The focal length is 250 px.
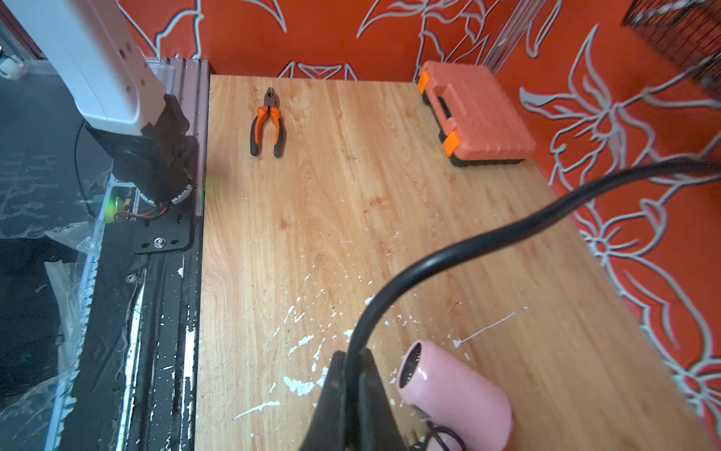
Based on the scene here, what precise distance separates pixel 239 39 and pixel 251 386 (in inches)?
23.60

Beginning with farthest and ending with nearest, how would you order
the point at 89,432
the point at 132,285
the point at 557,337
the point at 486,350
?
the point at 557,337 > the point at 486,350 > the point at 132,285 > the point at 89,432

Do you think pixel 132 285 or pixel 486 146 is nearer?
pixel 132 285

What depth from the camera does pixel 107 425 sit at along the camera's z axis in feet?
0.865

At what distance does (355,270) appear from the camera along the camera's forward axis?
39.5 cm

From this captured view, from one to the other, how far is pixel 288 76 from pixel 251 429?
0.646 metres

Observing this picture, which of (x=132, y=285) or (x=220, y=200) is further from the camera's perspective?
(x=220, y=200)

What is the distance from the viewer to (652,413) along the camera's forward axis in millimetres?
382

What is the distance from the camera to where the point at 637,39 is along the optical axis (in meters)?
0.445

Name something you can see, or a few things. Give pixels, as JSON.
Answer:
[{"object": "thin black cord", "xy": [449, 254]}]

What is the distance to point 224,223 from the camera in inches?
15.29

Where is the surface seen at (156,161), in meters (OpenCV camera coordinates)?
(-0.227, -0.063, 0.292)

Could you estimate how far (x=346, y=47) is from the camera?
23.50 inches

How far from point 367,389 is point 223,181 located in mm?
425

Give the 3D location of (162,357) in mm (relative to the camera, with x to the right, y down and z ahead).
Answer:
(-227, 153, 300)

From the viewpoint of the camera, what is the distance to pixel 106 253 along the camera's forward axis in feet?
1.103

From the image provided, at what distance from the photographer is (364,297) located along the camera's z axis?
1.241ft

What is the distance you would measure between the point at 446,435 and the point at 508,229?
30.1cm
